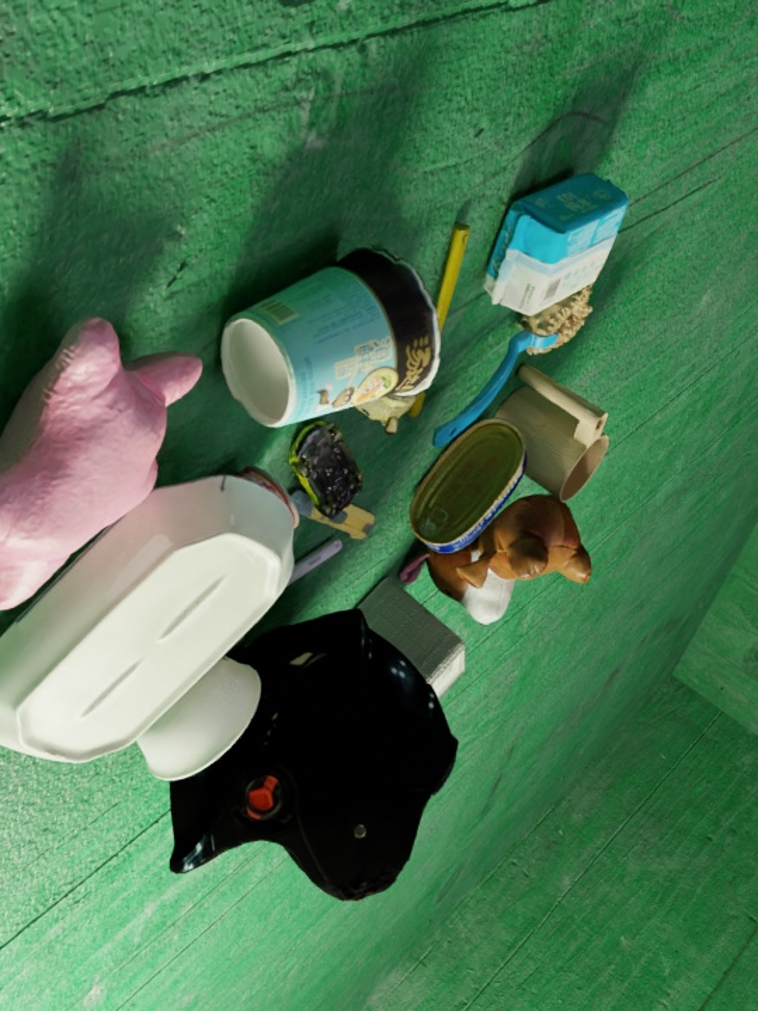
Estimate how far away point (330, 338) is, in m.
0.815
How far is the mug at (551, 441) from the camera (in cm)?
134.6
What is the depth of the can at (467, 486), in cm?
130.3
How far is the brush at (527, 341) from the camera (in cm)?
121.9
